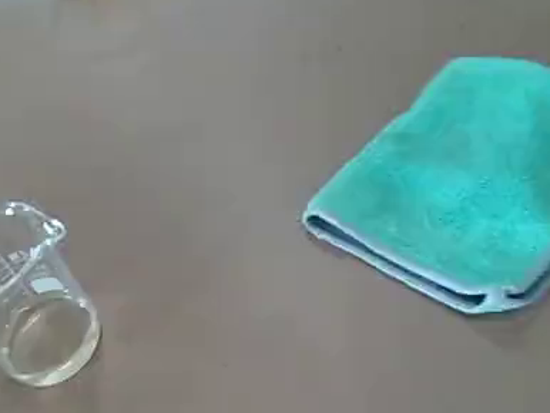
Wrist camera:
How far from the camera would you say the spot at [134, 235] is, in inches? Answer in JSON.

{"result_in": 12.3}

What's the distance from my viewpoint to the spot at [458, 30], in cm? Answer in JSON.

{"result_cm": 40.1}

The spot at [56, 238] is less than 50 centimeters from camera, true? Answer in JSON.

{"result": true}

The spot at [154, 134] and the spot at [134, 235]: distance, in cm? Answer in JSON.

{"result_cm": 9.5}

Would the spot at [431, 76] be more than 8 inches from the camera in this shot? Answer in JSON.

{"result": true}

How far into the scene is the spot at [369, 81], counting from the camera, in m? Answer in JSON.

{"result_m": 0.377}

